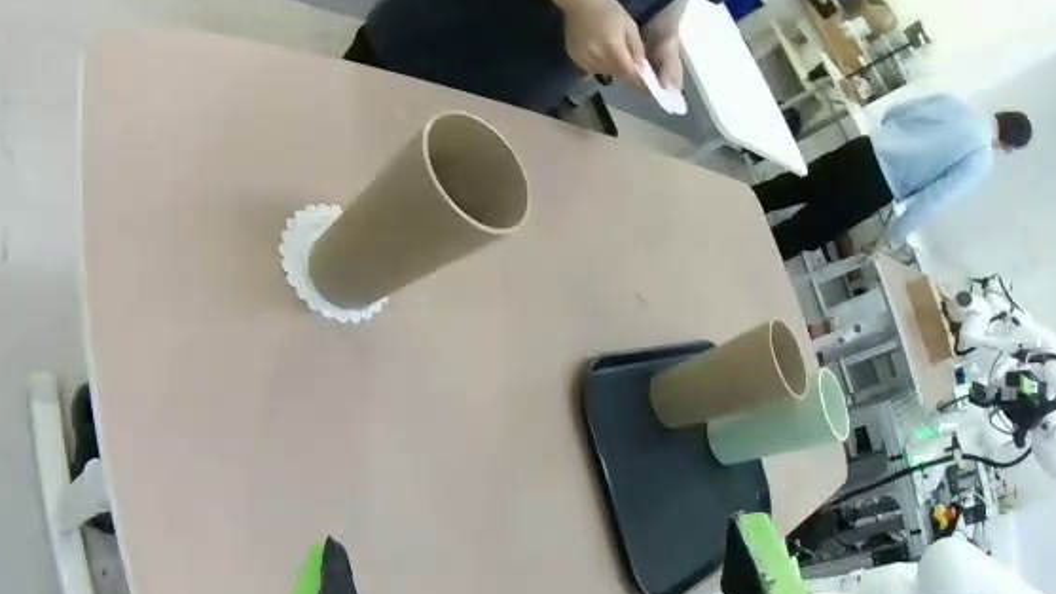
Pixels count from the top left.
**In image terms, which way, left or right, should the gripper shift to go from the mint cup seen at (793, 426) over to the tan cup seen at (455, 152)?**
left

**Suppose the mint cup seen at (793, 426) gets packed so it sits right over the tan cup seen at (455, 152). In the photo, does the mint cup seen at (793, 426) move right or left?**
left

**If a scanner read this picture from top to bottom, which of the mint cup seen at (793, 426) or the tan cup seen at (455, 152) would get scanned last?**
the mint cup

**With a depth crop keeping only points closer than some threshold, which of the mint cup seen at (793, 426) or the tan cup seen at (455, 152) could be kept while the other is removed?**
the tan cup

